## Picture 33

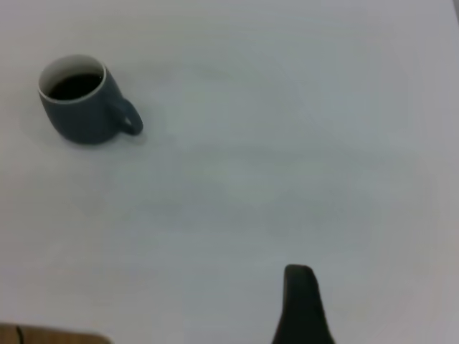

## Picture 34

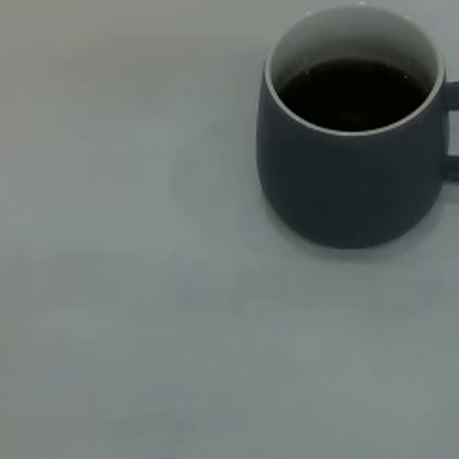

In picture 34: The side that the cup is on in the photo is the right.
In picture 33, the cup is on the left.
